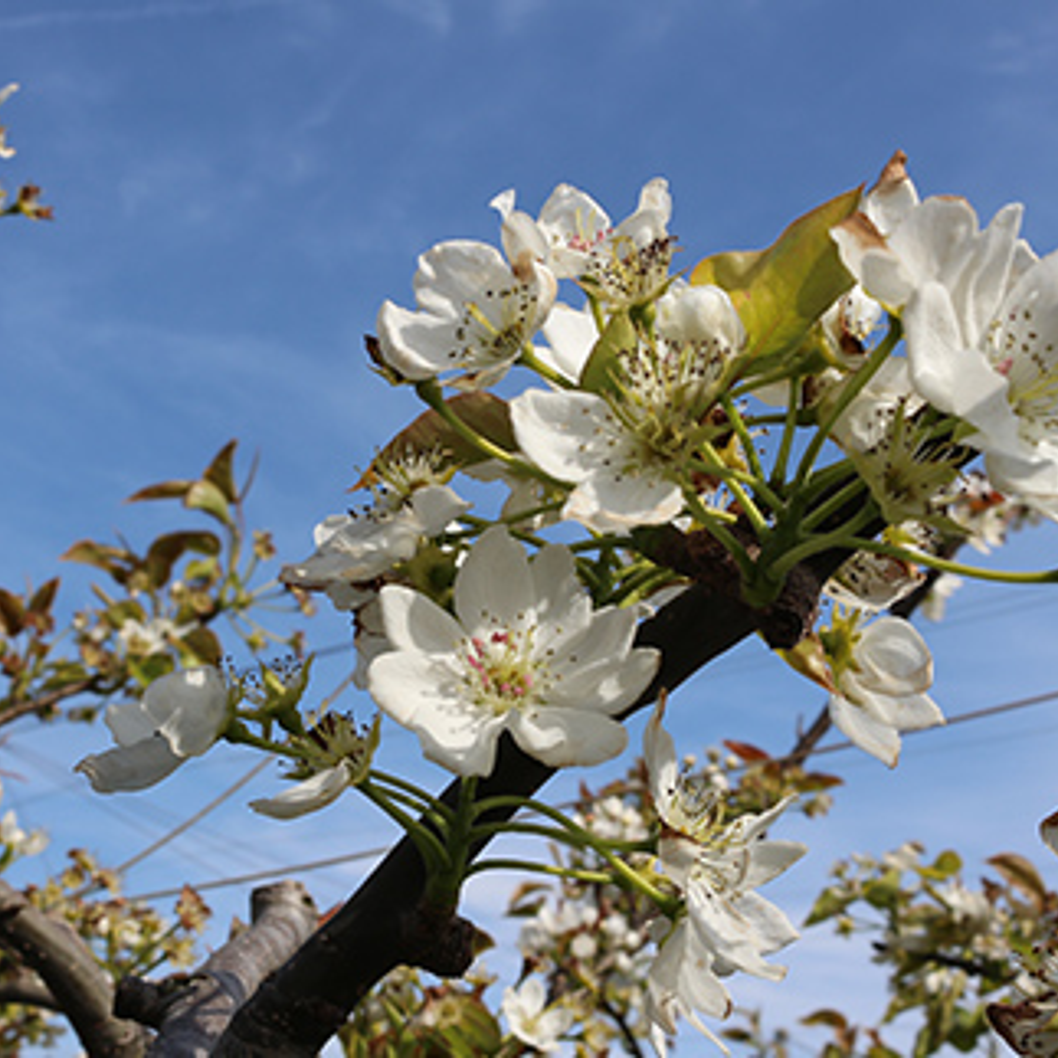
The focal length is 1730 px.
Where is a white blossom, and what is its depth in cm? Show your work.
Location: (509, 663)
Edge pixels: (378, 656), (653, 673)
Apparent span = sqrt((653 - 378)^2 + (673 - 656)^2) = 276 px
Actual span ≈ 3.5 cm
Distance = focal length * actual span / apparent span = 1730 * 3.5 / 276 = 21.9 cm
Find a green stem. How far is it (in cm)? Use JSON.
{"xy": [964, 568], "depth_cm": 20.9}
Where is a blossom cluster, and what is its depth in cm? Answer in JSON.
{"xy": [692, 492], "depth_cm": 20.8}
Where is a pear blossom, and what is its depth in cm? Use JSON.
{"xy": [1053, 384], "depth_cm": 21.2}
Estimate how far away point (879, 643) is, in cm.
23.3
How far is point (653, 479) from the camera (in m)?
0.214
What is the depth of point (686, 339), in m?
0.218
